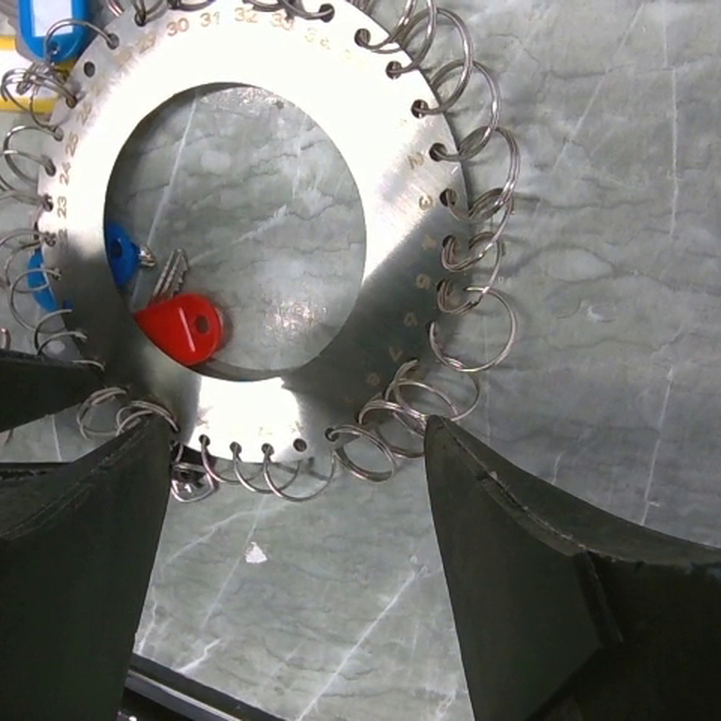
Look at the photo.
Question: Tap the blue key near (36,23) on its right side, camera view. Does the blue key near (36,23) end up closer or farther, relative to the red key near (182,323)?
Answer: Farther.

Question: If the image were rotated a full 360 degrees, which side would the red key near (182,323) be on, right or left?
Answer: Left.

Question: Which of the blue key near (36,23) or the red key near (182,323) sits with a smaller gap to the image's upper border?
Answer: The blue key.

